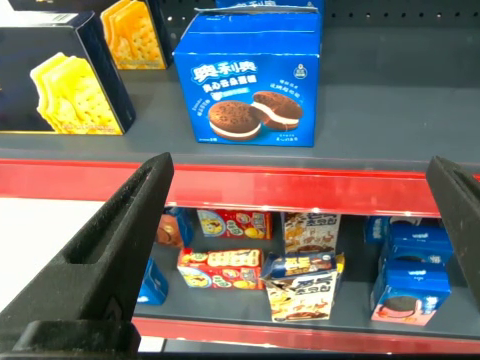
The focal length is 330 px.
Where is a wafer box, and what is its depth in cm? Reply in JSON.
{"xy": [130, 18], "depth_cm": 33.3}
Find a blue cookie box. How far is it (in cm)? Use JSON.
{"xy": [152, 294], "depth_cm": 56.7}
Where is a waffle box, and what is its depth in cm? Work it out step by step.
Location: (248, 49)
Edges: (178, 73), (318, 77)
Span in pixels = sqrt((318 - 178)**2 + (77 - 73)**2) = 140 px
Actual span ~ 9.7 cm
Depth = focal length * actual span / span in pixels = 330 * 9.7 / 140 = 22.9 cm
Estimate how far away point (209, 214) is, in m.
0.65
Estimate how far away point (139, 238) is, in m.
0.10
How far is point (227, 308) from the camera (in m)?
0.58
